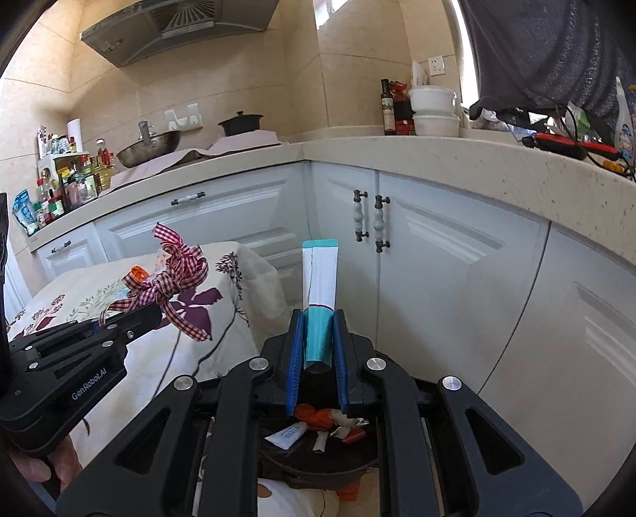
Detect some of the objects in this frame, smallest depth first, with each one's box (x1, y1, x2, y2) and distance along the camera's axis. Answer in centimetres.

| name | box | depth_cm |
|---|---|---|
| white plastic tube | [265, 422, 308, 450] | 33.0 |
| white plastic tube | [312, 431, 329, 453] | 33.1 |
| orange wrapper | [130, 266, 149, 282] | 34.1 |
| orange wrapper | [294, 404, 334, 430] | 40.5 |
| white plastic container | [409, 85, 457, 115] | 65.1 |
| white plastic container | [413, 114, 459, 137] | 67.2 |
| dark glass bottle | [381, 79, 396, 135] | 74.2 |
| black cooking pot | [218, 111, 263, 137] | 87.1 |

